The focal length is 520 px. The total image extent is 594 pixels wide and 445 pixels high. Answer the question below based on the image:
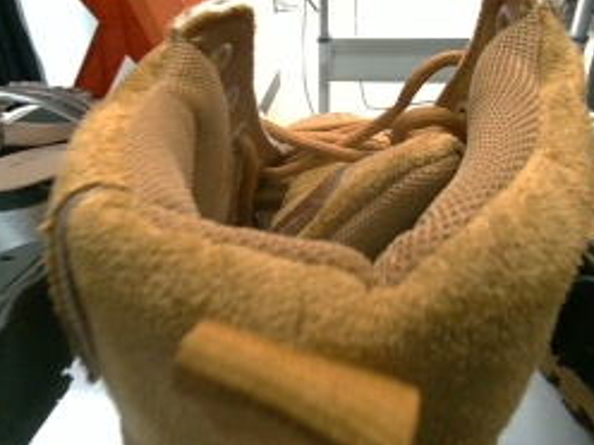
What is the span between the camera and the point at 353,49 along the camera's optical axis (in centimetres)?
166.7

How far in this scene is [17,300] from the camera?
0.07m

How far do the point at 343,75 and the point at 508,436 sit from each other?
5.320 ft

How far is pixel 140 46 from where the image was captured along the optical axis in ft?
1.42

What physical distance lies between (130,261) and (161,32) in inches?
7.55

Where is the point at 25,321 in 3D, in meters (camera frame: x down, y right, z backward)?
(0.013, -0.037, -0.068)

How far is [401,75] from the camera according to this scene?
5.569 feet

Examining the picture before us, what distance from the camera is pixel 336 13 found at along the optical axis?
176.6 cm

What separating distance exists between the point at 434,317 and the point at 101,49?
0.45m

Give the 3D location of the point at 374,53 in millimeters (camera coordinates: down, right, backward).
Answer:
(-535, 244, -1668)

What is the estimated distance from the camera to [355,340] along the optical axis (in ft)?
0.16

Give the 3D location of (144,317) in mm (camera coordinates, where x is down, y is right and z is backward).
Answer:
(10, -15, -52)

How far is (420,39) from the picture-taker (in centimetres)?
163.8

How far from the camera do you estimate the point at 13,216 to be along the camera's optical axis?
23.2 centimetres

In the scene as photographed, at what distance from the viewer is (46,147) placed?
0.28 metres
